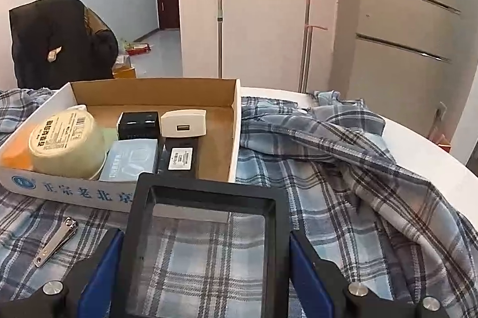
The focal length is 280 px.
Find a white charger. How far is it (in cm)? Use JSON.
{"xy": [177, 123], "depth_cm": 26.9}
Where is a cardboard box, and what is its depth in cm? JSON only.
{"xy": [107, 99], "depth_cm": 36.0}
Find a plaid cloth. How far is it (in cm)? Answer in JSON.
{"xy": [367, 214], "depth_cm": 20.4}
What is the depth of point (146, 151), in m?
0.26
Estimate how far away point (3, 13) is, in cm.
139.7
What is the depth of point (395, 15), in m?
0.82
